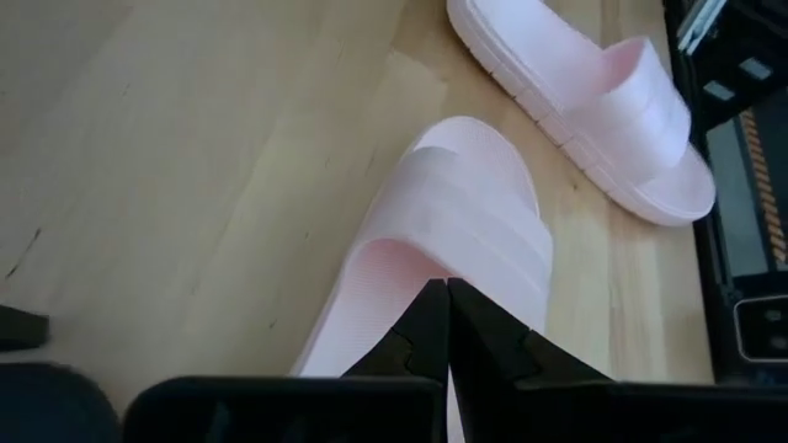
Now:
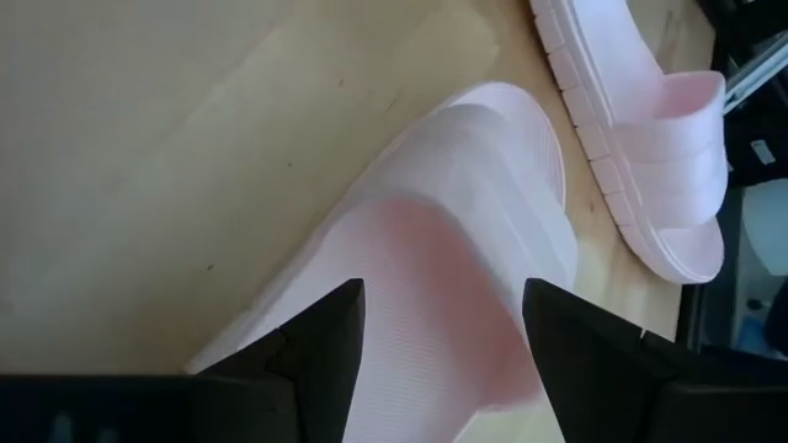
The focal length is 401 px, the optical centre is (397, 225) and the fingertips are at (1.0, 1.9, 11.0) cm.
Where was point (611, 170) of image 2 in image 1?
[579, 149]
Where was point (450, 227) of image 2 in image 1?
[420, 249]
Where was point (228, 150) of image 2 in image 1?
[261, 238]
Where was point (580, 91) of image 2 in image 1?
[528, 93]
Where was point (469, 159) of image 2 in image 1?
[426, 193]
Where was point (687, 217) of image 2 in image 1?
[657, 166]
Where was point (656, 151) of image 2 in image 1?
[609, 121]
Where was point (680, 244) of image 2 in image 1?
[665, 190]
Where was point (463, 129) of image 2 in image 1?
[417, 171]
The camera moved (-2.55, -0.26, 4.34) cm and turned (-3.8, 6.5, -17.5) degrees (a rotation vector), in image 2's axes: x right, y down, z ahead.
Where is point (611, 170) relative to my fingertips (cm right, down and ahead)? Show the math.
Match in image 1: (579, 149)
Lens distortion: small
With the camera's turn undone = (579, 149) rotated by (3.8, -6.5, 17.5) degrees = (546, 175)
Shift in x = 546 − 611 = -65 px
Pixels from centre = 546 − 397 = 149 px
Depth = (focal length × move right − pixels from centre × move ahead) ÷ shift = (401 × (-2.55) − 149 × 4.34) ÷ (-65) = (-1022.55 − 646.66) ÷ (-65) = -1669.21 ÷ (-65) = 25.7 cm
Right of the camera = (x − centre x) × depth ÷ focal length = (611 − 397) × 25.7 ÷ 401 = 13.7 cm
Down from the camera = (y − centre y) × depth ÷ focal length = (170 − 225) × 25.7 ÷ 401 = -3.5 cm
Offset = (right, down, depth) − fingertips = (13.7, -3.5, 25.7) − (1.0, 1.9, 11.0) = (12.7, -5.4, 14.7) cm
Between the fingers? no
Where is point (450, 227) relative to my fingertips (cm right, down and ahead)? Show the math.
Match in image 1: (420, 249)
Lens distortion: small
With the camera's turn undone = (420, 249) rotated by (3.8, -6.5, 17.5) degrees = (371, 222)
Shift in x = 371 − 450 = -79 px
Pixels from centre = 371 − 397 = -26 px
Depth = (focal length × move right − pixels from centre × move ahead) ÷ shift = (401 × (-2.55) − (-26) × 4.34) ÷ (-79) = (-1022.55 − (-112.84)) ÷ (-79) = -909.71 ÷ (-79) = 11.5 cm
Right of the camera = (x − centre x) × depth ÷ focal length = (450 − 397) × 11.5 ÷ 401 = 1.5 cm
Down from the camera = (y − centre y) × depth ÷ focal length = (227 − 225) × 11.5 ÷ 401 = 0.1 cm
Offset = (right, down, depth) − fingertips = (1.5, 0.1, 11.5) − (1.0, 1.9, 11.0) = (0.5, -1.8, 0.5) cm
Between the fingers? maybe
